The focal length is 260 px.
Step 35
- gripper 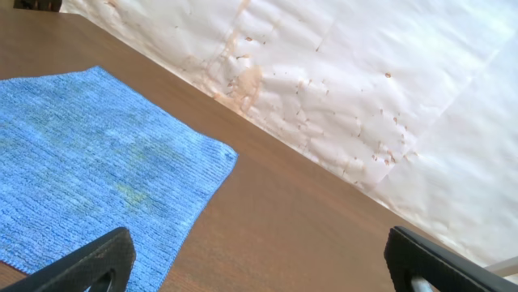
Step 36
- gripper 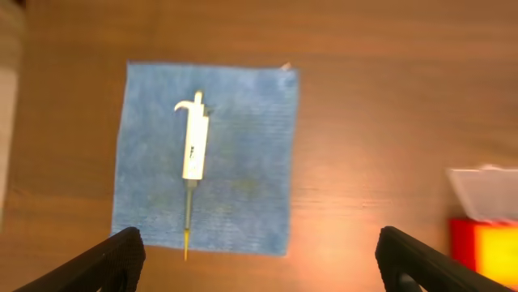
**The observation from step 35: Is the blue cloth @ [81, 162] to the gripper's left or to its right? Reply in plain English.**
For alignment with the blue cloth @ [81, 162], the direction of travel is left.

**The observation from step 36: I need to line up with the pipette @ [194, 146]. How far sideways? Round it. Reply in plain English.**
With respect to the gripper tips, the lateral displacement of the pipette @ [194, 146] is 12 centimeters left.

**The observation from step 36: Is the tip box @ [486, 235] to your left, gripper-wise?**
no

